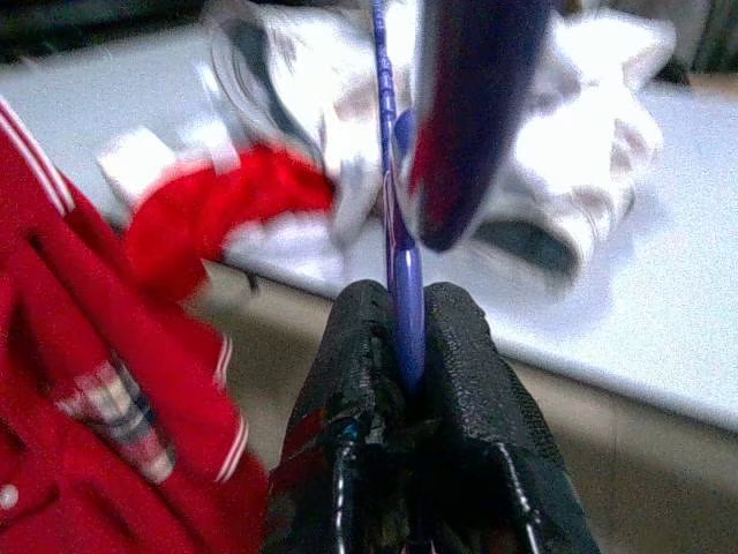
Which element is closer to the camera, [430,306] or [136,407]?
[430,306]

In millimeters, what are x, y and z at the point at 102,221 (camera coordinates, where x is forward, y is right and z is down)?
(263, -153, -32)

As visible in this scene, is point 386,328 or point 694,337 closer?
point 386,328

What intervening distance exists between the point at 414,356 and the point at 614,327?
241 mm

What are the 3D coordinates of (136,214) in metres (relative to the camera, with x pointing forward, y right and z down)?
(0.303, -0.152, -0.041)

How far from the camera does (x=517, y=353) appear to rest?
0.818 feet

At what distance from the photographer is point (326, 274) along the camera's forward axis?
11.56 inches

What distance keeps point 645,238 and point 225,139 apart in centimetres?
35.2

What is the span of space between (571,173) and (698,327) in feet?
0.39

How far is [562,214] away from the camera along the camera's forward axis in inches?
10.07

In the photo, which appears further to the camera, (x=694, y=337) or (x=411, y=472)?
(x=694, y=337)

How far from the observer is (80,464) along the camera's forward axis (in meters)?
0.28

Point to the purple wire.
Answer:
(398, 277)

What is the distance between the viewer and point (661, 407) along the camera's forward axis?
229 mm

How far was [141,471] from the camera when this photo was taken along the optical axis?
304mm

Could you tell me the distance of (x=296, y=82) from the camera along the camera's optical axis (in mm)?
356

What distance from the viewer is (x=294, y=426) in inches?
2.46

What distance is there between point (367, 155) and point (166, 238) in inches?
5.36
